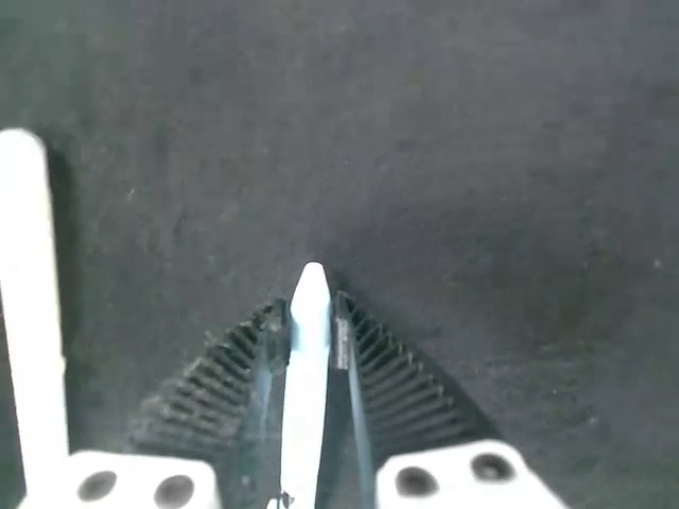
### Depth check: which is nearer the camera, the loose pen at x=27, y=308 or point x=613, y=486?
The loose pen at x=27, y=308 is nearer.

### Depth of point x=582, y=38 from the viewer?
Depth: 117 mm.

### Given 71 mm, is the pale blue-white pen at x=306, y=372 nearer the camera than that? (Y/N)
N.

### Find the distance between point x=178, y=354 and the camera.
Looks like 144 mm.

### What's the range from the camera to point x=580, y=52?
The camera is 118 mm from point x=580, y=52.

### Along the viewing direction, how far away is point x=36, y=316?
137 mm or so.

